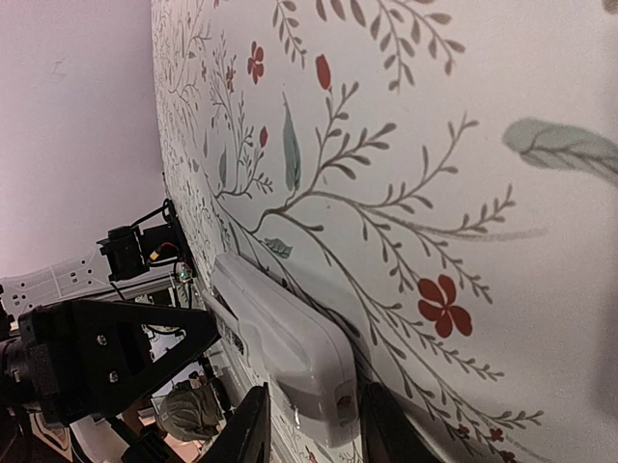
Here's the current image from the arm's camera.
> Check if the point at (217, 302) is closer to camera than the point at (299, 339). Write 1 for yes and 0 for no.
0
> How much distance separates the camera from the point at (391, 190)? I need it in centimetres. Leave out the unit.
6.8
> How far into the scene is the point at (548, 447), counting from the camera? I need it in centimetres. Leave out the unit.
4.0
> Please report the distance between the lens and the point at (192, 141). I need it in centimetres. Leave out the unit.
26.5
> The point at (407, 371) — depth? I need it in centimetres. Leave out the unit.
7.6
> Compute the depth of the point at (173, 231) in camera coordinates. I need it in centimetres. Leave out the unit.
53.8
